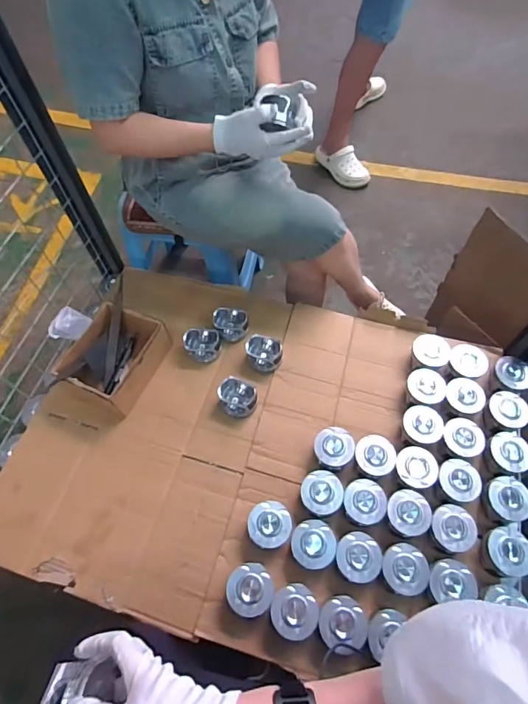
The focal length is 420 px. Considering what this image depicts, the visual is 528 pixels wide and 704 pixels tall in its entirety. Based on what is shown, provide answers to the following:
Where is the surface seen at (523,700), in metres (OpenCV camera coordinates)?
(0.113, 0.151, 0.183)

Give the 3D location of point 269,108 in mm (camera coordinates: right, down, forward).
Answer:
(9, -396, 688)

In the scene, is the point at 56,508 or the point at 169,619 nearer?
the point at 169,619

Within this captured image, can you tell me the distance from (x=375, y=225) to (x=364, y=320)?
0.712 m

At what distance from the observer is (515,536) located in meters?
0.710

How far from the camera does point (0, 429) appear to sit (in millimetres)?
859

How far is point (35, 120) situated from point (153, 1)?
0.277m

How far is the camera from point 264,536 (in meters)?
0.702

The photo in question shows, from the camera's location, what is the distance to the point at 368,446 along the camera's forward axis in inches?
30.52

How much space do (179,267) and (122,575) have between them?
1.114 metres

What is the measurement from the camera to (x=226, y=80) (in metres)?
0.749

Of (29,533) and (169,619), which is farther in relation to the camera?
(29,533)

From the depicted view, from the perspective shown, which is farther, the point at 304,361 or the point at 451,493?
the point at 304,361

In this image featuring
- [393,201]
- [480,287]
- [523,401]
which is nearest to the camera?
[523,401]

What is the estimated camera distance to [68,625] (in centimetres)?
95.3

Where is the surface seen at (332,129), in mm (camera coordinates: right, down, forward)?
(267, -861, 1640)

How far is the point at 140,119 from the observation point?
713 mm

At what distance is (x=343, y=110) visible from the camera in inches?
61.82

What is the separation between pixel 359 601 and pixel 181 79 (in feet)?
3.017

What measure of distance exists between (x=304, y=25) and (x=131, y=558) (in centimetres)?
236.9

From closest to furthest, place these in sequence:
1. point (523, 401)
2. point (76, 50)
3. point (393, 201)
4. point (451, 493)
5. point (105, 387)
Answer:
point (76, 50)
point (451, 493)
point (523, 401)
point (105, 387)
point (393, 201)

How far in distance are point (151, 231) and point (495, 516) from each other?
94.7cm

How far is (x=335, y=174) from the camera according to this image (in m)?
1.693
